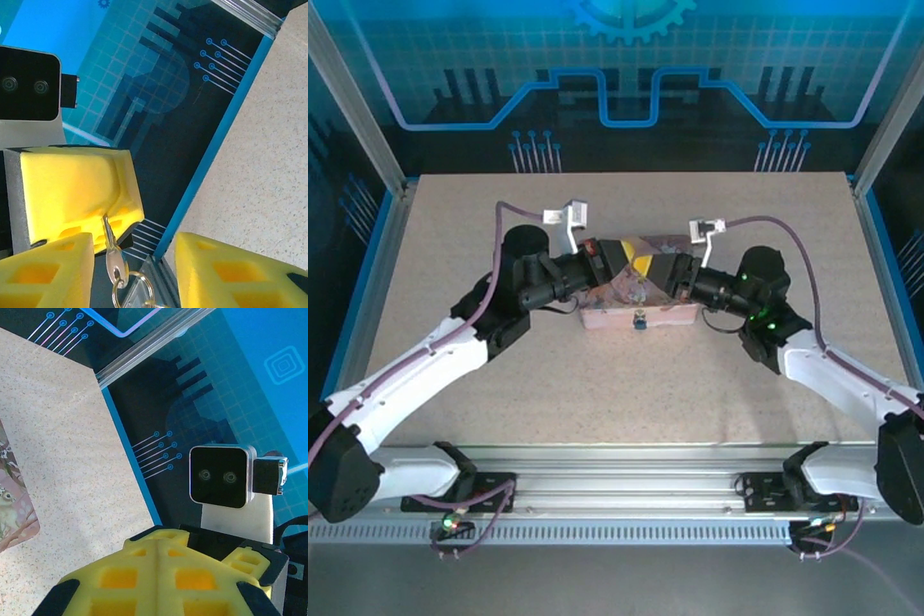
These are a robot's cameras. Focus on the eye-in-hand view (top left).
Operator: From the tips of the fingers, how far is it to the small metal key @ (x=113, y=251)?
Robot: about 9 mm
